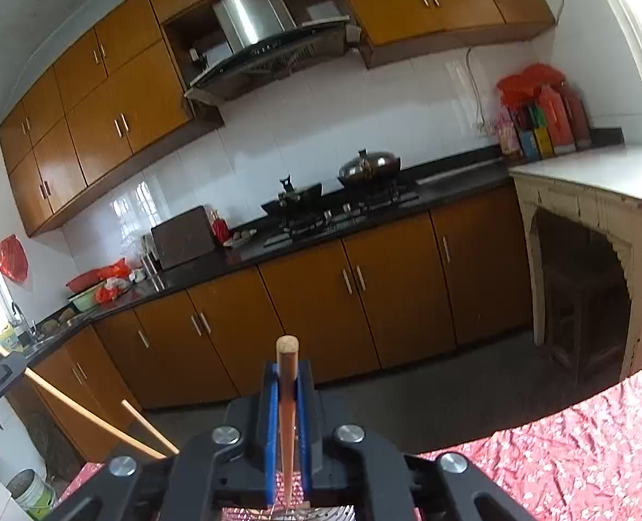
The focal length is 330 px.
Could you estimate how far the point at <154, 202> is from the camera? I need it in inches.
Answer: Estimated at 76.3 in.
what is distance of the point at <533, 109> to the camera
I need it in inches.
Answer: That's 55.3 in.
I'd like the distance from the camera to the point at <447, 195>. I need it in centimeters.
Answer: I'd estimate 124.7 cm.
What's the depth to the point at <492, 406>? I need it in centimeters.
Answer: About 106.9 cm from the camera.
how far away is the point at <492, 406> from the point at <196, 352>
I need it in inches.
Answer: Around 54.6 in, point to point.
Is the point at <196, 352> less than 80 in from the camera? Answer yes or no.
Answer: Yes.
